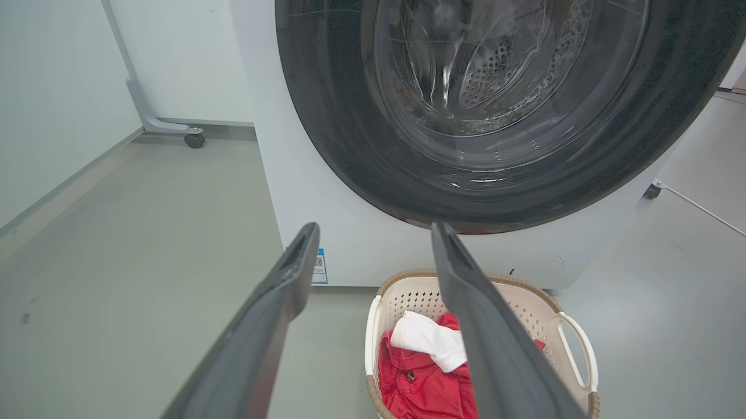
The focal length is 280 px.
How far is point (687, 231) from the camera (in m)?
0.907
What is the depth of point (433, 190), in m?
0.420
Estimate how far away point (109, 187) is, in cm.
82.8
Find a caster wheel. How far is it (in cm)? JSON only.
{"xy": [195, 138], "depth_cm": 103.8}
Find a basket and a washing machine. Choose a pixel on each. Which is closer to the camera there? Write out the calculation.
Basket: pixel (408, 291), depth ≈ 51.1 cm
Washing machine: pixel (485, 115), depth ≈ 41.3 cm
Compare the depths: 41.3 < 51.1
Closer: washing machine
